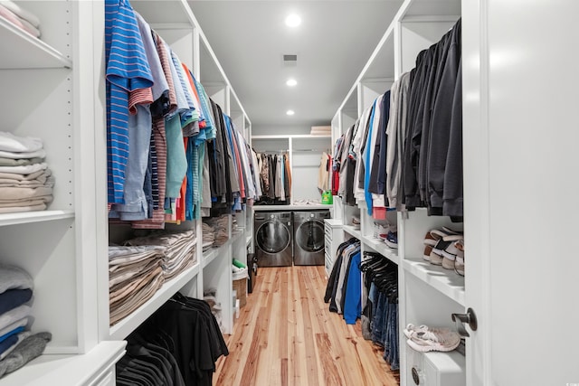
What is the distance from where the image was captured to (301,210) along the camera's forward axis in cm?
474

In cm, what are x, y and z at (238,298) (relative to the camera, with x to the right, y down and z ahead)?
(-52, 108, 286)

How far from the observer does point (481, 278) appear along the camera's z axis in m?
0.81

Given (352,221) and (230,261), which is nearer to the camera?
(230,261)

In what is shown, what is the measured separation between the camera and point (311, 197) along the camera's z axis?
18.3 ft

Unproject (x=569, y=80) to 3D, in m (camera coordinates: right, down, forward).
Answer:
(0.54, -0.22, 0.54)

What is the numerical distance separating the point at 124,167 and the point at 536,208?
1064 millimetres

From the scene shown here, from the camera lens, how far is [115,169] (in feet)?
2.66

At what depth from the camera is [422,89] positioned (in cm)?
119

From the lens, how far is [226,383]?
5.79ft

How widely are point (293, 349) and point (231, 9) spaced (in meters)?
2.62

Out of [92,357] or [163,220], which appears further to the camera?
[163,220]

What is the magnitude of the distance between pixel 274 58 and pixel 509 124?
253 cm

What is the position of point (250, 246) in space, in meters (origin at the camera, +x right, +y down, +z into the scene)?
(-0.62, 0.84, 4.40)

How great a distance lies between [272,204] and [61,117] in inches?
168

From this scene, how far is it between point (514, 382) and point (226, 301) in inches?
81.2

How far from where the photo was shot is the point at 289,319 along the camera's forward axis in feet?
8.83

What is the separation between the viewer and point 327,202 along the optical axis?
5008 millimetres

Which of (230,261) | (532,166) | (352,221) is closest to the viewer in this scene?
(532,166)

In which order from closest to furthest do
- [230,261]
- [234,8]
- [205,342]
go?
[205,342] < [234,8] < [230,261]

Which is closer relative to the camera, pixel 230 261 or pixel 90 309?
pixel 90 309

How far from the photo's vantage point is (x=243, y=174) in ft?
7.72

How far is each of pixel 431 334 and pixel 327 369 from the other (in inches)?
35.3
